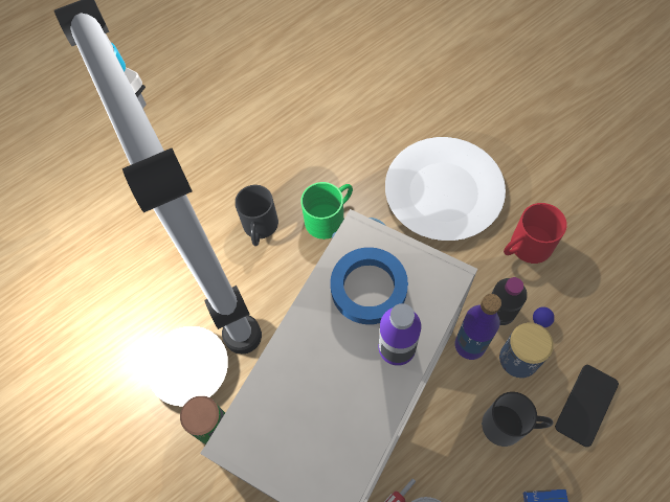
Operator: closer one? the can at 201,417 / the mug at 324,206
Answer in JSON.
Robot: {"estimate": "can"}
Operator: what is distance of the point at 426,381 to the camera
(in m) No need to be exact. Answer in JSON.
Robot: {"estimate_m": 1.2}
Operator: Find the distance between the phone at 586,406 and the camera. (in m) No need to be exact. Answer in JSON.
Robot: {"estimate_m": 1.2}
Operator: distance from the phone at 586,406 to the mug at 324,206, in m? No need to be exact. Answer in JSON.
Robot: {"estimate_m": 0.6}
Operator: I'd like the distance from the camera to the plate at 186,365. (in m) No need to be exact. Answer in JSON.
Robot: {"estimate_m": 1.3}
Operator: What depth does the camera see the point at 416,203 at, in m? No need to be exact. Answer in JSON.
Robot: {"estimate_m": 1.4}
